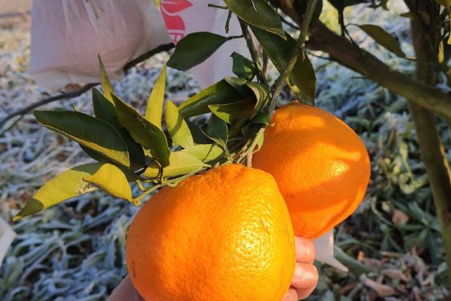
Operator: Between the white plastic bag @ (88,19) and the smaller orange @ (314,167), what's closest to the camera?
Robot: smaller orange
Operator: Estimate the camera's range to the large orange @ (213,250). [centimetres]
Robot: 42.6
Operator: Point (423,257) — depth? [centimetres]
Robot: 112.7
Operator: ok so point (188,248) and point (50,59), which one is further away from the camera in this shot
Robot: point (50,59)
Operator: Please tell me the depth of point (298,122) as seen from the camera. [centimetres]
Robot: 49.2
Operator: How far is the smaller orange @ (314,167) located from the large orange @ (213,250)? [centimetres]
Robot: 9.2
